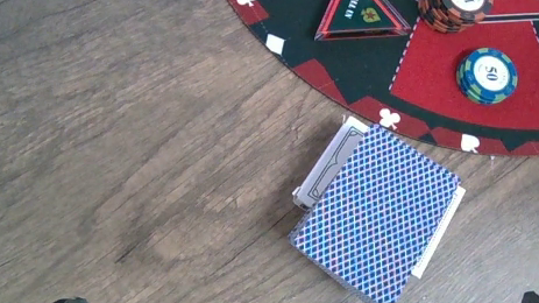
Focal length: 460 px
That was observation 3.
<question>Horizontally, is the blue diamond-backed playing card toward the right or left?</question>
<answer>Right</answer>
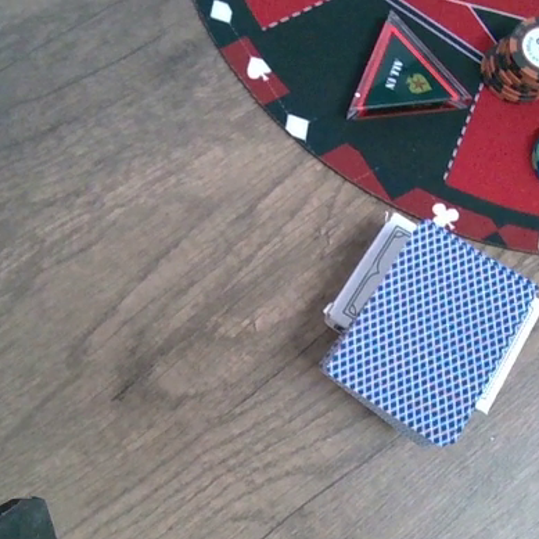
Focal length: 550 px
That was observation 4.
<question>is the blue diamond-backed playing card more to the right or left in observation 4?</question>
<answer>Right</answer>
